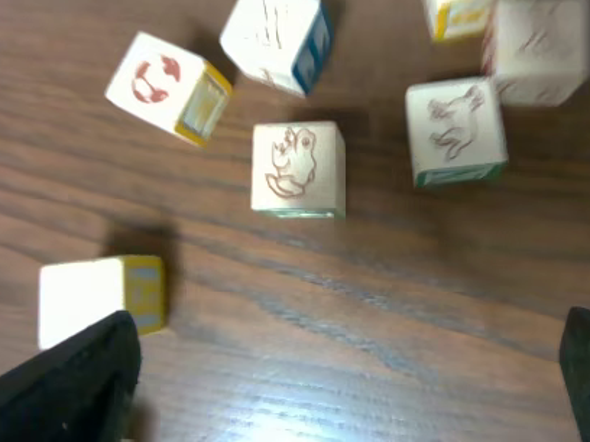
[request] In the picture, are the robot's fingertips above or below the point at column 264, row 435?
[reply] Above.
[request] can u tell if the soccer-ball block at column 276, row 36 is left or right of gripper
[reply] Left.
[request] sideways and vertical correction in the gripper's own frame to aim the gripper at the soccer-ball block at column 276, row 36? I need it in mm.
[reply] Left by 24 mm / up by 47 mm.
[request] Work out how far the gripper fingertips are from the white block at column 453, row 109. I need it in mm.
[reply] 94 mm.
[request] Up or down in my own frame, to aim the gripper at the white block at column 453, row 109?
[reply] Up.
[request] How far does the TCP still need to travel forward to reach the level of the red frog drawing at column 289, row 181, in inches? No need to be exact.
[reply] 3 in.
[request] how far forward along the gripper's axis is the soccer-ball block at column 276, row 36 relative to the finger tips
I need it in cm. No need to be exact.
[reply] 11 cm.
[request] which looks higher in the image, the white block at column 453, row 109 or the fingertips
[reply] The white block at column 453, row 109.
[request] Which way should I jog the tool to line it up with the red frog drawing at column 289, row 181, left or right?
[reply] Left.
